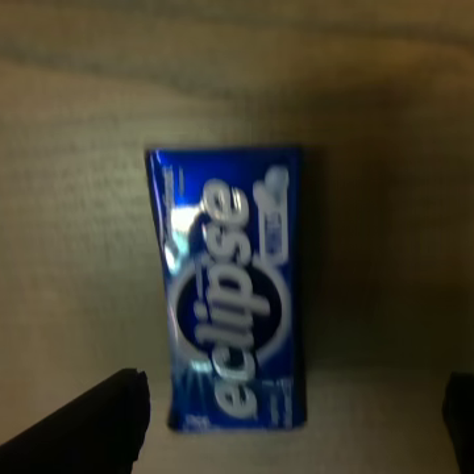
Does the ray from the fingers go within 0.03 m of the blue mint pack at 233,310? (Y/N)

Y

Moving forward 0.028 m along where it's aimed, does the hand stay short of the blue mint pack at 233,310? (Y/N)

N

